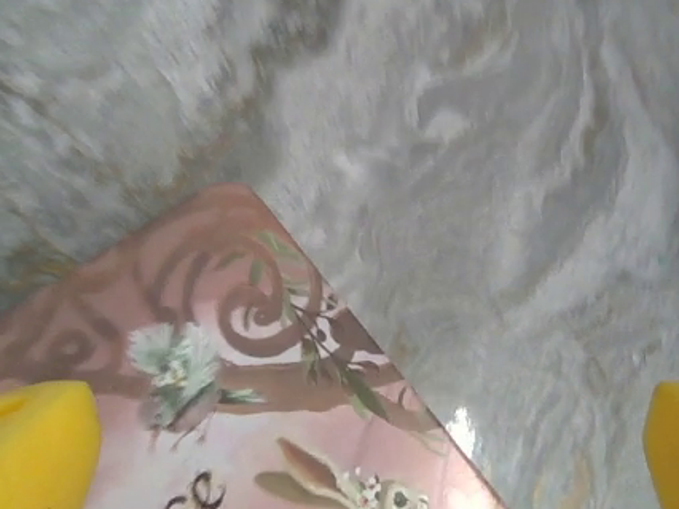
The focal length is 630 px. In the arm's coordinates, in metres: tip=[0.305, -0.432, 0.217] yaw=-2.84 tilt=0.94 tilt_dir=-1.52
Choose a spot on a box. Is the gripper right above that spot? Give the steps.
Box: pixel (211, 437)
Going straight down, the gripper lands at: (254, 453)
Error right in the image ~ -0.013 m
Error up in the image ~ 0.004 m
Image right, in the arm's axes = (cos(yaw), sin(yaw)) = (cos(-2.84), sin(-2.84)) = (-0.955, -0.297)
Image up, in the arm's axes = (-sin(yaw), cos(yaw)) = (0.297, -0.955)
Move = error right * image right + error up * image up = -0.013 * (-0.955, -0.297) + 0.004 * (0.297, -0.955) = (0.014, 0.000) m
Goal = tip + move = (0.305, -0.432) + (0.014, 0.000) = (0.319, -0.432) m
Distance to move = sqrt(0.014**2 + 0.000**2) = 0.014 m
Lined up (within 0.02 m)? 0.014 < 0.02, so yes
